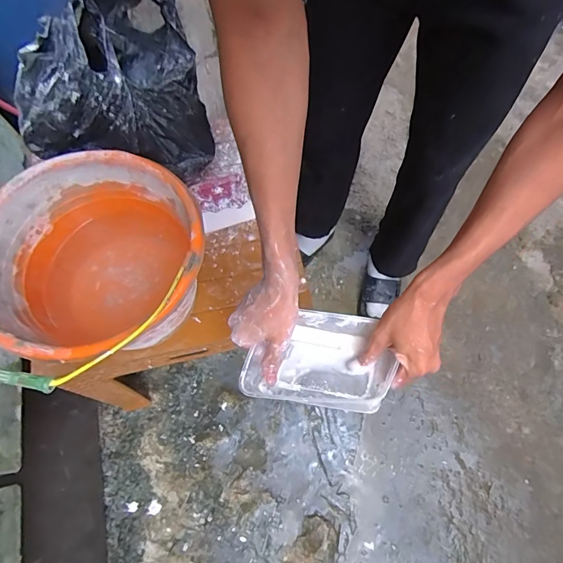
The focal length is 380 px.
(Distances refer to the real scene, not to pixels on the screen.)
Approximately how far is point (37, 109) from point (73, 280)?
0.25m

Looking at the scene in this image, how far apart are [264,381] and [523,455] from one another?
877 mm

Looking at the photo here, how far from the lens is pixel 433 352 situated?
406 mm

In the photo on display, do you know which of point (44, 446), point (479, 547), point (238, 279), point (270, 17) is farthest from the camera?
point (479, 547)

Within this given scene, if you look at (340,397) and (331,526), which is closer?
(340,397)

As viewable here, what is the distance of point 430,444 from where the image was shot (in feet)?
3.18

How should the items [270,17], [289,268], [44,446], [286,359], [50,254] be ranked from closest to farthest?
[270,17] < [289,268] < [286,359] < [50,254] < [44,446]

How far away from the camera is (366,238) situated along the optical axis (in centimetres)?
119.8

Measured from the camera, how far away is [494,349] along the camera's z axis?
104.5 cm

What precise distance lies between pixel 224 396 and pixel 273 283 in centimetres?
68.8

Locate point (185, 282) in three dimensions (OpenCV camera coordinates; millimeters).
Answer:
(-113, 1, 474)

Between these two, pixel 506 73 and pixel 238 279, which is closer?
pixel 506 73

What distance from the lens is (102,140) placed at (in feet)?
2.12

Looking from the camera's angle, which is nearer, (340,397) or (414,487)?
(340,397)

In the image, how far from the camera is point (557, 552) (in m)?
0.87

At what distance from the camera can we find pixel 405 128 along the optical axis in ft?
4.33

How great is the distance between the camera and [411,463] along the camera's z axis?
959mm

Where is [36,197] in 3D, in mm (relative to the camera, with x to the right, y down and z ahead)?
(-327, -113, 548)

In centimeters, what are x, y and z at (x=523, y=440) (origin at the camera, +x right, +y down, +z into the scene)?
(64.6, 42.3, 96.1)

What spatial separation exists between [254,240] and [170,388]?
0.55m

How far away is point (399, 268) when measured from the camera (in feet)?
3.20

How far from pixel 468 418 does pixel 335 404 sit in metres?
0.76

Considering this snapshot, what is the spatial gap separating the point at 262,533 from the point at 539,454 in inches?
28.91
